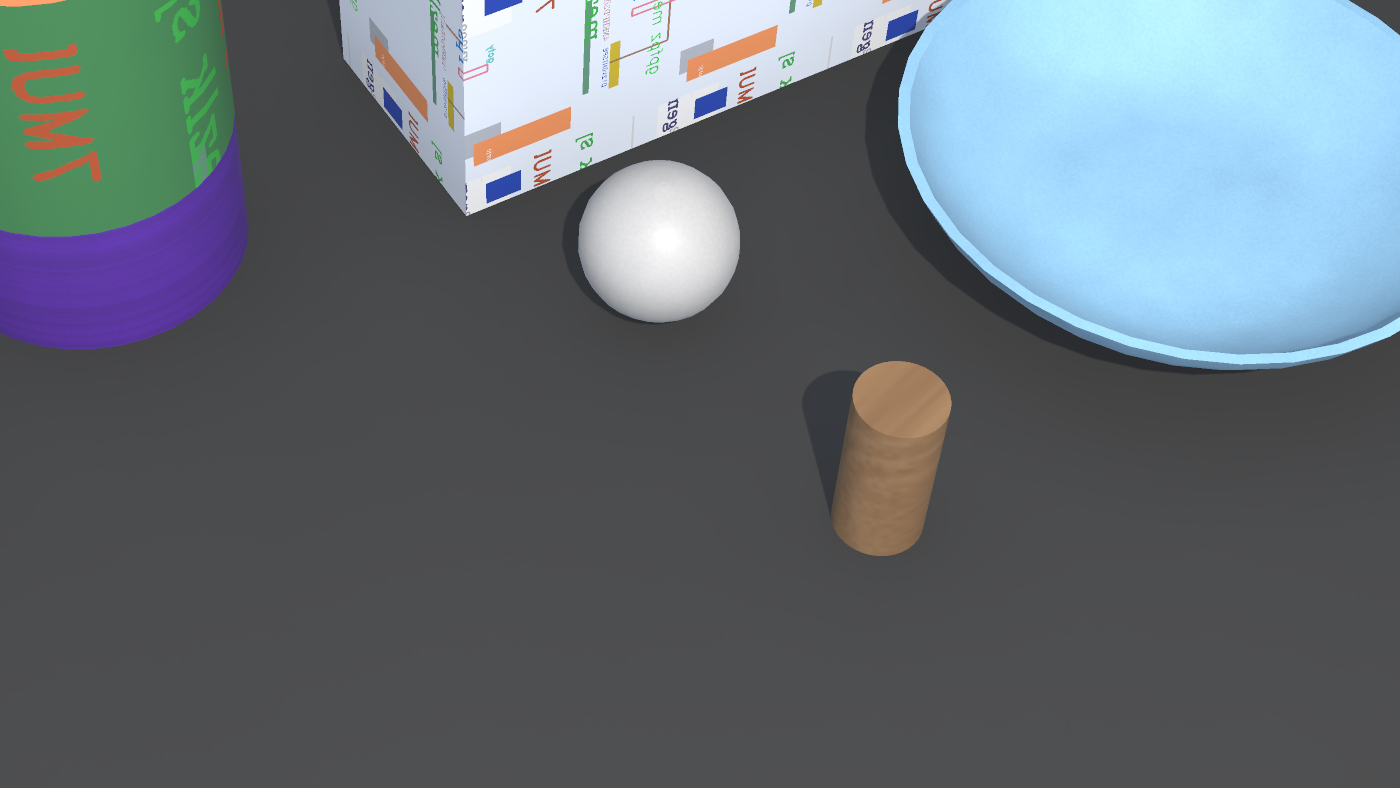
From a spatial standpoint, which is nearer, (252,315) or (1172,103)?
(252,315)

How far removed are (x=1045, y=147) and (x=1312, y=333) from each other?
9.1 cm

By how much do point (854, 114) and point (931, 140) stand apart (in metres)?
0.040

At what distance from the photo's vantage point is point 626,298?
1.838 feet

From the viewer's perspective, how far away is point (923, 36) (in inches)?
23.97

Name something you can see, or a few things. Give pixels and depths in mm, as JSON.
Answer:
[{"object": "ball", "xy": [659, 241], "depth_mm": 551}]

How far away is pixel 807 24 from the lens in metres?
0.624

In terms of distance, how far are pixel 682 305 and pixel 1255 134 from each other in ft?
0.583

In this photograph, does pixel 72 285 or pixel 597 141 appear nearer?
pixel 72 285

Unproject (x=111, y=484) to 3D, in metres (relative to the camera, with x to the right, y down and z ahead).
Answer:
(-0.136, 0.021, 0.539)

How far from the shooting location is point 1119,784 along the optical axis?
1.659 feet

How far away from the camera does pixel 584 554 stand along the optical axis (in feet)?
1.755

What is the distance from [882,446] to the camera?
1.672 feet

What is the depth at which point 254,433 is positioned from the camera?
21.69 inches

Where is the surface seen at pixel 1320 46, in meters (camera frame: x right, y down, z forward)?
(0.169, -0.094, 0.632)

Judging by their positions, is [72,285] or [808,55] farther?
[808,55]

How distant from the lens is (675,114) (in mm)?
619

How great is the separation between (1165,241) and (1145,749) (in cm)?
15.2
